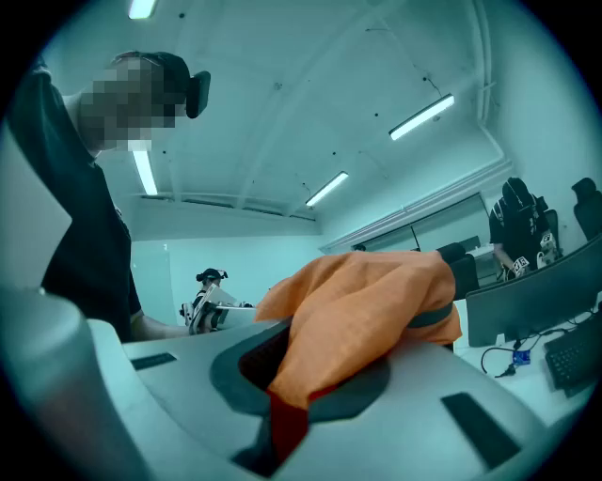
Length of the straight line joining the spot at pixel x=278, y=178 and the spot at pixel x=367, y=131 (centimeters)? A rough figure will do.
196
Can you tell how far the spot at pixel x=367, y=131 is from the camera (centimeters)? A rough figure will do.
203
Estimate depth: the spot at pixel x=237, y=272. I need it in centimeters. A rough figure will do.
267
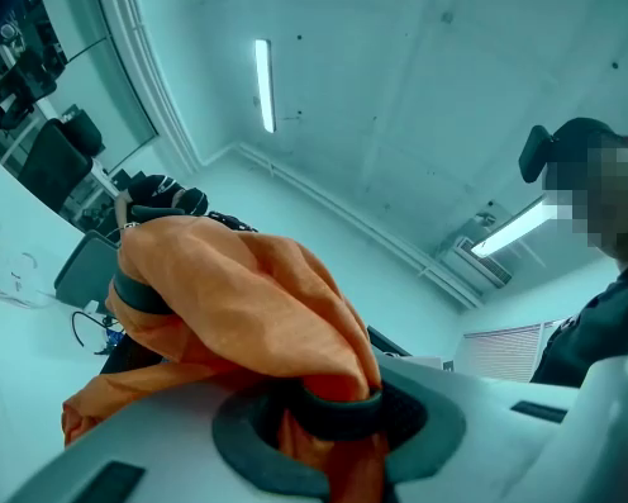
Length of the straight line joining the spot at pixel x=288, y=123 and the spot at pixel x=371, y=224 (centimeters)? A rough figure will do.
201
Can you tell how far the spot at pixel x=364, y=254 is from the camera (centimeters)? A rough figure will do.
256
Estimate depth: the spot at pixel x=371, y=224. I need it in centimeters. A rough figure will do.
242
